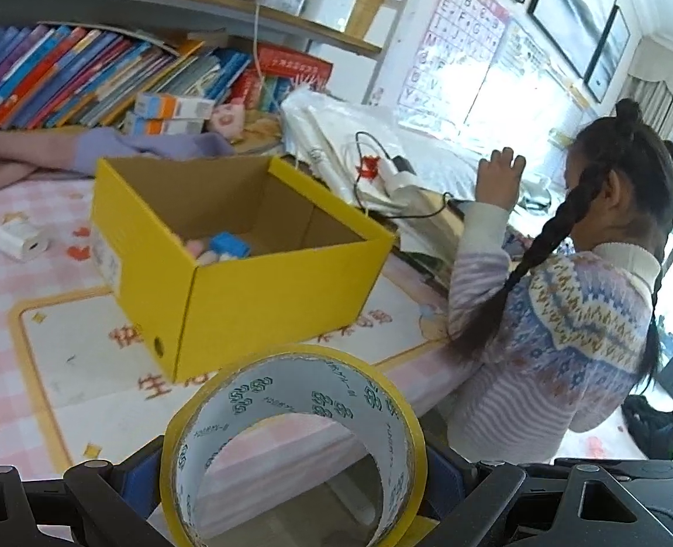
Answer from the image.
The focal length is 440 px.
So how far away from us is the tape roll at [294, 446] in this picture?
33.2 centimetres.
Nearer to camera: pixel [389, 235], or pixel [47, 7]?
Pixel [389, 235].
Pixel [241, 401]: less than 30 centimetres from camera?
Yes.
Is pixel [430, 89] in front of pixel [563, 57], as seen from the camera?
Yes.
Please verify whether the lens is less than 100 centimetres from pixel [631, 302].
Yes.
